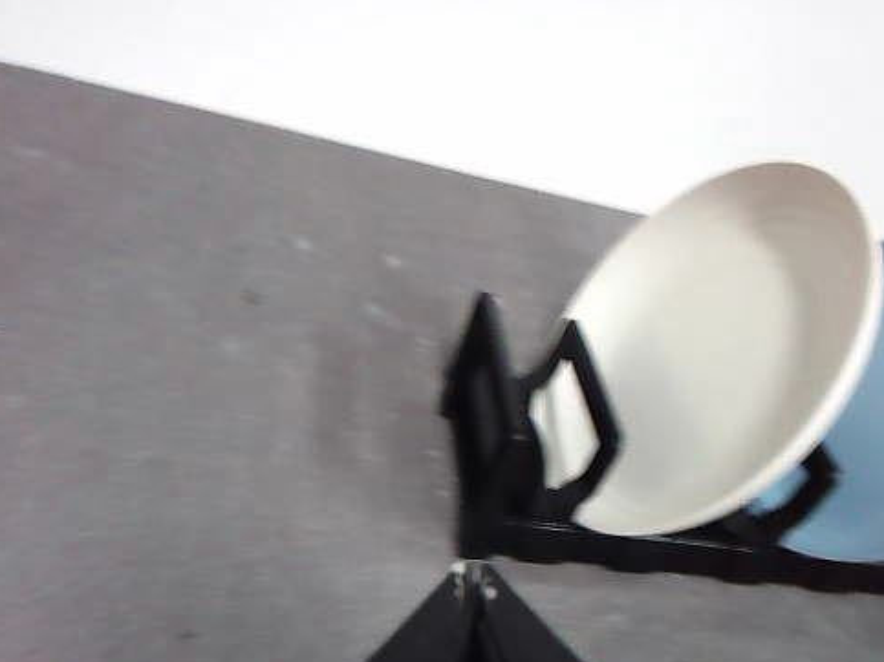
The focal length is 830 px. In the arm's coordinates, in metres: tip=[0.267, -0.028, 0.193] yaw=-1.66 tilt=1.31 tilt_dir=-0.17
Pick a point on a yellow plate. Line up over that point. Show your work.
Yellow plate: pixel (727, 342)
Going straight down, the gripper lands: below the image
Error right in the image ≈ 0.154 m
Error up in the image ≈ 0.267 m
Image right, in the arm's axes = (cos(yaw), sin(yaw)) = (cos(-1.66), sin(-1.66)) = (-0.089, -0.996)
Image up, in the arm's axes = (-sin(yaw), cos(yaw)) = (0.996, -0.089)
Move = error right · image right + error up · image up = 0.154 · (-0.089, -0.996) + 0.267 · (0.996, -0.089) = (0.252, -0.177) m
New position = tip + move = (0.267, -0.028) + (0.252, -0.177) = (0.519, -0.205) m
Length of the move = √(0.252² + (-0.177)²) = 0.308 m
Lined up before moving (within 0.02 m)? 0.308 ≥ 0.02, so no
